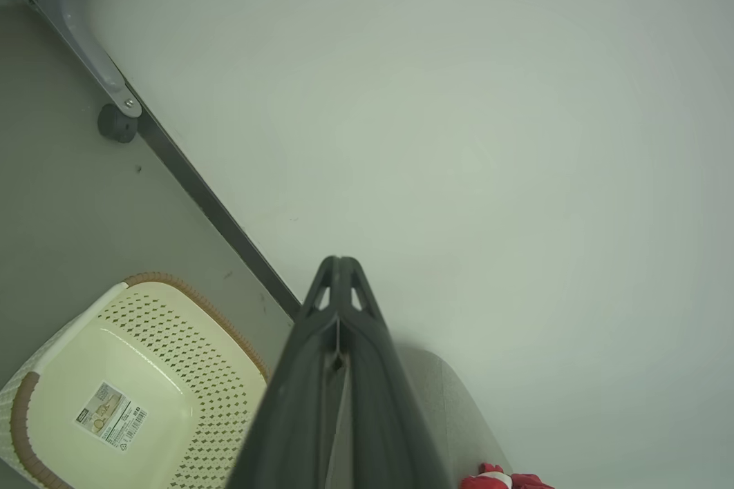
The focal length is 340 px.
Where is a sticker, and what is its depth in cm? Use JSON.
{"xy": [113, 415], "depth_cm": 44.8}
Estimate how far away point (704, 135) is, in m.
0.450
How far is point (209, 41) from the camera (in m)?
0.513
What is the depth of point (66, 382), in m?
0.410
